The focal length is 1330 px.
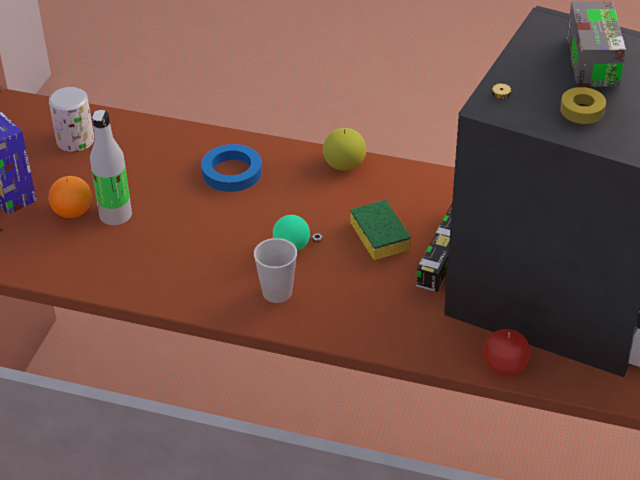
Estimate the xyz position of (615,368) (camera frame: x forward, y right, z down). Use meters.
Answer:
(2.159, 0.480, 0.209)

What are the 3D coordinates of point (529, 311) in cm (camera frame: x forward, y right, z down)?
(216.9, 34.2, 11.7)

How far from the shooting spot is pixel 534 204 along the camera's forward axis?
79.55 inches

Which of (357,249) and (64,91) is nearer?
(357,249)

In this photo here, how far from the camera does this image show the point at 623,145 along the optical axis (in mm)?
1924

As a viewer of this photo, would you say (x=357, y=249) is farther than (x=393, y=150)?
No

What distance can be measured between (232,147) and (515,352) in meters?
0.753

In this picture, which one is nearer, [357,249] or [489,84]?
[489,84]

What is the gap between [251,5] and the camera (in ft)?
14.030

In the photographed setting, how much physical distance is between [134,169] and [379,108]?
4.670ft

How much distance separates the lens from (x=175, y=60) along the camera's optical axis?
13.309 feet

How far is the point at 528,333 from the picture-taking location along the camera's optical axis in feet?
7.227

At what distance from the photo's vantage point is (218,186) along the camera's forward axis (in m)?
2.513

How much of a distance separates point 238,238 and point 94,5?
6.877 feet

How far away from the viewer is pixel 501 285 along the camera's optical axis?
2.162 m

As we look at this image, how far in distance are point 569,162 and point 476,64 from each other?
212.7 cm

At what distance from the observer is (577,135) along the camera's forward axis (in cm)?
194.2

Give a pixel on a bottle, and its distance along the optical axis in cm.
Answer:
(109,173), 236.8 cm
